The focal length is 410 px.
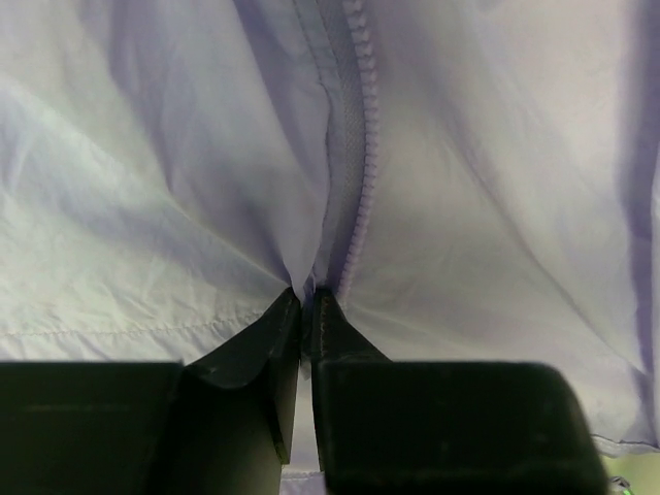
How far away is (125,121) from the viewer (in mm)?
110

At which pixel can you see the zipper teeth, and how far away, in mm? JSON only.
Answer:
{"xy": [371, 156], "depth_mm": 117}

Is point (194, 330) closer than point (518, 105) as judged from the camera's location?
No

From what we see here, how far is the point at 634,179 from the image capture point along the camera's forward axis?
0.400 ft

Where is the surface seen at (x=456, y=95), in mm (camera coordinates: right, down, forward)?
(36, -42, 109)

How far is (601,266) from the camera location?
143mm

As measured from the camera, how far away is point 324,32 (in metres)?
0.098

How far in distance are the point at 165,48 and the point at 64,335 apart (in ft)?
0.381

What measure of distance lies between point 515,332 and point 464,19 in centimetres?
11.9

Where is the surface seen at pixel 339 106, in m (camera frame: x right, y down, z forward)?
(0.005, -0.039, 0.109)

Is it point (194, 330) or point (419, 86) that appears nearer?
point (419, 86)

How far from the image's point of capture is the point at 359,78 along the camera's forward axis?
0.105 meters

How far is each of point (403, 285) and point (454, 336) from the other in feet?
0.124

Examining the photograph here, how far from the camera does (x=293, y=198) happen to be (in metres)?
0.122

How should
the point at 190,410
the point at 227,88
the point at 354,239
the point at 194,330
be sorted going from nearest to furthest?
the point at 190,410, the point at 227,88, the point at 354,239, the point at 194,330

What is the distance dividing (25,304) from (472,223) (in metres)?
0.161

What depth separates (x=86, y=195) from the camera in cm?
12.1

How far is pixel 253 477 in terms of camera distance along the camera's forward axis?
64 millimetres
